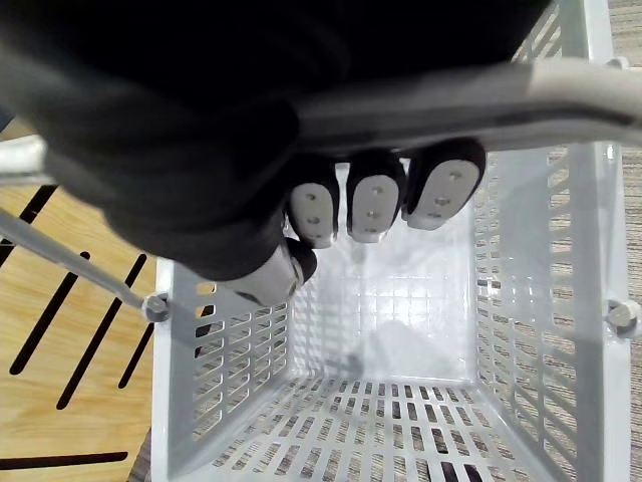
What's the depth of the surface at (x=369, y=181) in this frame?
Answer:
That's 7.8 cm.
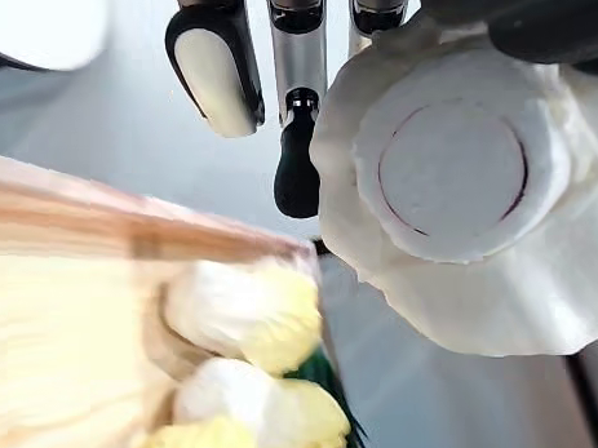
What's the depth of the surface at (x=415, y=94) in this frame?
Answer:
That's 6.8 cm.
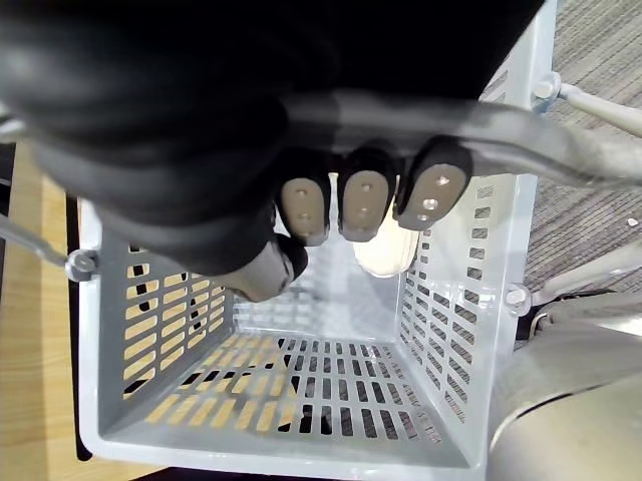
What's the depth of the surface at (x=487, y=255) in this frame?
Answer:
That's 18.7 cm.
